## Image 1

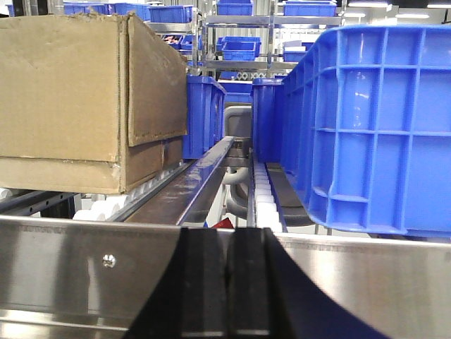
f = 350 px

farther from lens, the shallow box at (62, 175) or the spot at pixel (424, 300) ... shallow box at (62, 175)
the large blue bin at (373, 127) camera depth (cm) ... 28
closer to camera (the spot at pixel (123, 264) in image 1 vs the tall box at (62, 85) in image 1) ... spot at pixel (123, 264) in image 1
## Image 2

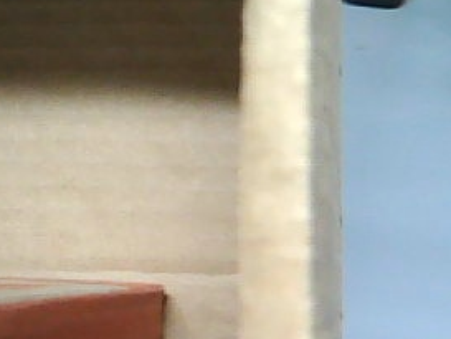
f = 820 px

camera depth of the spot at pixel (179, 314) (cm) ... 27
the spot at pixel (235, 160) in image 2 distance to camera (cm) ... 27
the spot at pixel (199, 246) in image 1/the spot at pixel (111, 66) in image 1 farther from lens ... spot at pixel (111, 66) in image 1
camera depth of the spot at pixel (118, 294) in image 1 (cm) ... 24
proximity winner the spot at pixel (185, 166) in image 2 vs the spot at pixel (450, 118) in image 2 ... spot at pixel (185, 166) in image 2
